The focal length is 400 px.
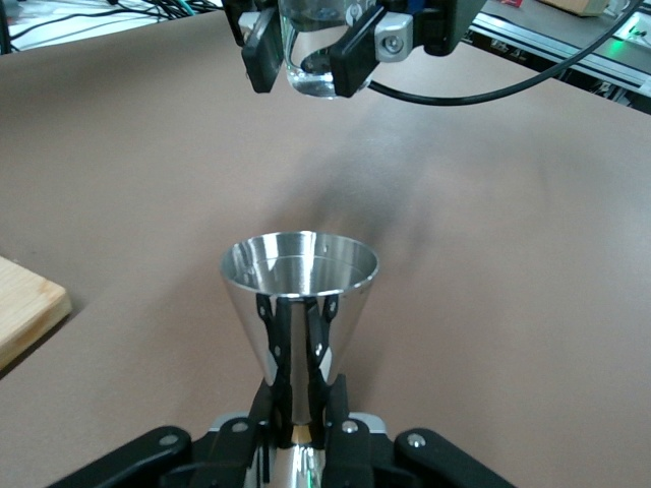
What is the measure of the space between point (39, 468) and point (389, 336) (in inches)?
7.74

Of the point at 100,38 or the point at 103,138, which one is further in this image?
the point at 100,38

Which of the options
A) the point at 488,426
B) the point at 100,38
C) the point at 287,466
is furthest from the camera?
the point at 100,38

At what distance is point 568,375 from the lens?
0.28m

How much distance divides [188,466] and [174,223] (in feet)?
0.72

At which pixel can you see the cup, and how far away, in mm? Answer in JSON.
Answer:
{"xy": [310, 56], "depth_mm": 183}

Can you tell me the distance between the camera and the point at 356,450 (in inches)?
4.11

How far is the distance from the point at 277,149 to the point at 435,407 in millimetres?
286

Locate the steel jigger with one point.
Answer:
[300, 290]

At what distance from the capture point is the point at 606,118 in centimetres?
80.9

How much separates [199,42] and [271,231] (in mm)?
411

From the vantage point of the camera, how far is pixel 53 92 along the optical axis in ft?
1.26

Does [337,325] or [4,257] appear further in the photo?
[4,257]

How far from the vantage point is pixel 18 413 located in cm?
18.3

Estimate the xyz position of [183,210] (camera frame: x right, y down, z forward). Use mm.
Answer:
(-114, -29, 308)

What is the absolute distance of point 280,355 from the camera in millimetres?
106

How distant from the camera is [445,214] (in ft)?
1.30

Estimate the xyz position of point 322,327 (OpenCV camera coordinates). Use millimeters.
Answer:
(-2, 21, 103)

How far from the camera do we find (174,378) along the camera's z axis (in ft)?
0.70
